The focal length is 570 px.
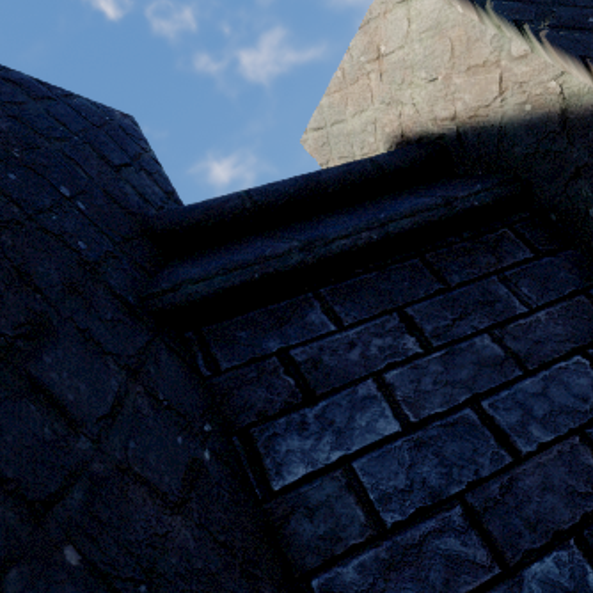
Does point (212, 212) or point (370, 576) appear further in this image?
point (212, 212)

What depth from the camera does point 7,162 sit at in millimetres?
1409

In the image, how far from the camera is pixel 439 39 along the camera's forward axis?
6.68 ft

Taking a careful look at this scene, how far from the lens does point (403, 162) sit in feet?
6.99

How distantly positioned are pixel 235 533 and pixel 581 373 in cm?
98

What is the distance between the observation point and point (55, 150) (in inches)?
66.2

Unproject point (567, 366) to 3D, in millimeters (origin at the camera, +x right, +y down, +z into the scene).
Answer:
(693, 162, 1588)

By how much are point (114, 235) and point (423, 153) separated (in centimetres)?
123

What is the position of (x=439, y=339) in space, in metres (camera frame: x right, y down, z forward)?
(0.37, 0.10, 1.59)

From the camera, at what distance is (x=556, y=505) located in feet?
4.44

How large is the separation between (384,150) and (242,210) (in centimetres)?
99

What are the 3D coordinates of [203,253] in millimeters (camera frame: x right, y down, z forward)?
(-300, -149, 1784)

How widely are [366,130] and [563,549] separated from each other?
1873 mm

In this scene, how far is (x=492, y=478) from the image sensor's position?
137 centimetres

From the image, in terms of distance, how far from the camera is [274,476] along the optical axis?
1.31 metres

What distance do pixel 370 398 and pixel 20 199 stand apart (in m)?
0.99

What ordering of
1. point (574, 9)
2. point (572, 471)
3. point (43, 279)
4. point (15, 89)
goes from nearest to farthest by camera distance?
point (43, 279)
point (572, 471)
point (15, 89)
point (574, 9)

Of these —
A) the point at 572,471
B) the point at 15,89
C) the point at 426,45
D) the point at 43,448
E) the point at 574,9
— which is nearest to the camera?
the point at 43,448

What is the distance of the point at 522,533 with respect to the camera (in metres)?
1.31

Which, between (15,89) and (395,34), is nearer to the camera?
(15,89)

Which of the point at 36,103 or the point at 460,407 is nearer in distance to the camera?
the point at 460,407

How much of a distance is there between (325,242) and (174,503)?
2.78ft

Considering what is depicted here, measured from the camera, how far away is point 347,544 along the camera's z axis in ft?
4.09
